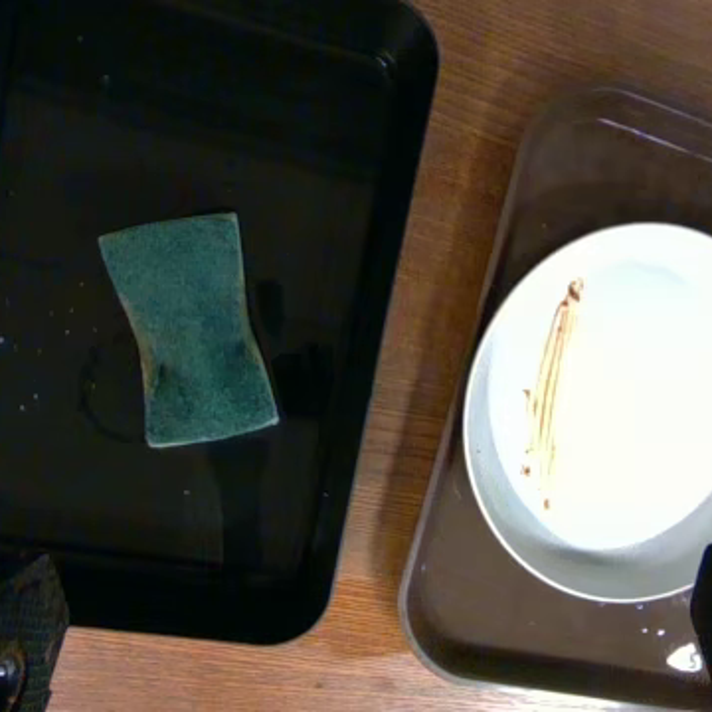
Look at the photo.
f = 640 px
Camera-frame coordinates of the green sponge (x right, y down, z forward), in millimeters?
(-84, -39, 255)
